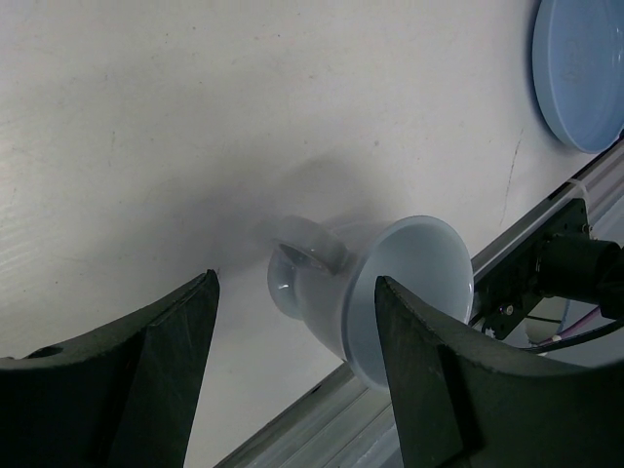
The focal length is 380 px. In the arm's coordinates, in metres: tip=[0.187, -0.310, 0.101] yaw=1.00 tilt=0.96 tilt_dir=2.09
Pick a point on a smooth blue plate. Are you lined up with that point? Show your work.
Smooth blue plate: pixel (580, 68)
Where the gripper would land, going straight down: (216, 256)
Gap right in the image ≈ 0.397 m
Gap up in the image ≈ 0.185 m
Image right, in the arm's axes = (cos(yaw), sin(yaw)) = (cos(1.00), sin(1.00)) = (0.540, 0.841)
Image up, in the arm's axes = (-sin(yaw), cos(yaw)) = (-0.841, 0.540)
Move = gap right × image right + gap up × image up = 0.397 × (0.540, 0.841) + 0.185 × (-0.841, 0.540) = (0.059, 0.434) m
New position = tip + move = (0.187, -0.310) + (0.059, 0.434) = (0.246, 0.124) m
Distance to move = √(0.059² + 0.434²) = 0.438 m
Lined up (within 0.02 m)? 0.438 ≥ 0.02, so no
